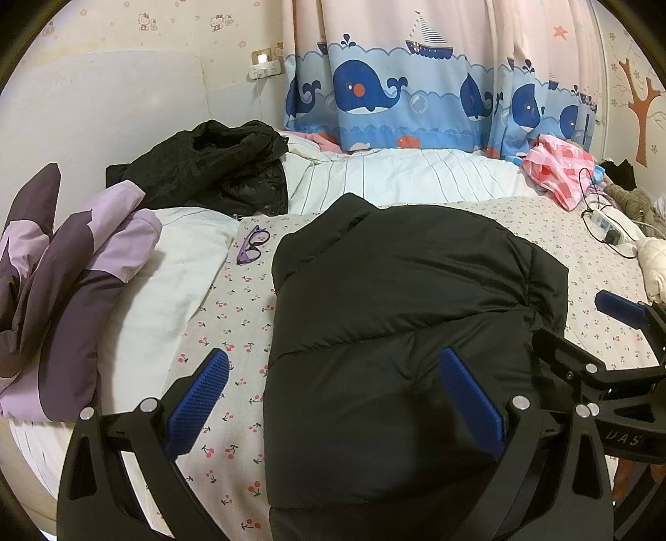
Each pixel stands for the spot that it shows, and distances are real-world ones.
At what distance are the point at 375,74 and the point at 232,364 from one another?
102.3 centimetres

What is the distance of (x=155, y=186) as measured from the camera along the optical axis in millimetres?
508

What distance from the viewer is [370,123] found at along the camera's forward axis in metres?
0.858

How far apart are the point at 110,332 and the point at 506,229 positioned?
483 millimetres

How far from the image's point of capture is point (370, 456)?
11.4 centimetres

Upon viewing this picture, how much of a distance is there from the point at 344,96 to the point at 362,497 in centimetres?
105.8

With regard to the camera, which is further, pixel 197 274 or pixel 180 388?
pixel 197 274

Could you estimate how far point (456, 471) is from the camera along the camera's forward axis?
3.68 inches

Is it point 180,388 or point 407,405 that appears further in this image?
point 407,405

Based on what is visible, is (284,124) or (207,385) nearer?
(207,385)

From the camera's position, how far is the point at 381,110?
2.692 ft

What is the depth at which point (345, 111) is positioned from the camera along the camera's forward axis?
825mm

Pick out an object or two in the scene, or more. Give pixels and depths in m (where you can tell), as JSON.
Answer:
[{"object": "whale-print curtain", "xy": [374, 91], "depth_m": 0.773}, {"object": "power strip", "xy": [607, 227]}, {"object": "pink checked cloth", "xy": [558, 170]}, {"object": "cherry-print bedsheet", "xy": [233, 316], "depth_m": 0.368}, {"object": "white pillow", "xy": [175, 266], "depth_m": 0.380}, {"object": "black puffer jacket", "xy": [399, 333], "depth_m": 0.172}]

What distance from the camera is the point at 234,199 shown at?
2.055 feet

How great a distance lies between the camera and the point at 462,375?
0.289ft

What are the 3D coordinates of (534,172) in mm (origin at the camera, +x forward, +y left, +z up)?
(605, -701, 364)

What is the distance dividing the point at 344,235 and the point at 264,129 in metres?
0.611

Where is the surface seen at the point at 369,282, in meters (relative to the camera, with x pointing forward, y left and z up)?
(0.198, -0.032, -0.002)
